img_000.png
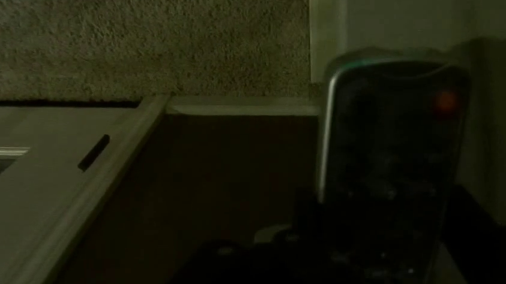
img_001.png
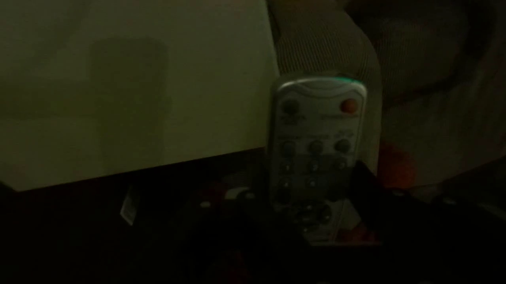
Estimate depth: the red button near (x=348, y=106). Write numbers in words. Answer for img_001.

fourteen centimetres

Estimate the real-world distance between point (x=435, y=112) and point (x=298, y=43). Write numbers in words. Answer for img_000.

eighty-one centimetres

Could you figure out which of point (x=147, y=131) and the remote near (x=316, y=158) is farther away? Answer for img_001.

point (x=147, y=131)

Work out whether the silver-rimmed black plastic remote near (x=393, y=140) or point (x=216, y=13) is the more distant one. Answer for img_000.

point (x=216, y=13)

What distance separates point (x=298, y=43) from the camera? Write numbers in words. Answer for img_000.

ninety-three centimetres

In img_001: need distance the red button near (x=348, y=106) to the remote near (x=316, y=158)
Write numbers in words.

three centimetres

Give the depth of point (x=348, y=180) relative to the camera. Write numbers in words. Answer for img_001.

sixteen centimetres

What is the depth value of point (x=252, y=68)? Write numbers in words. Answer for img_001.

twenty-five centimetres

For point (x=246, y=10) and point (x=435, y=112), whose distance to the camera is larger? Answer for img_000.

point (x=246, y=10)

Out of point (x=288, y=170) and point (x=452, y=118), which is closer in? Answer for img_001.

point (x=288, y=170)

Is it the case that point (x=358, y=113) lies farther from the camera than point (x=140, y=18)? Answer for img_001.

no

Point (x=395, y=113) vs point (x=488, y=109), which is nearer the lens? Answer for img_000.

point (x=395, y=113)

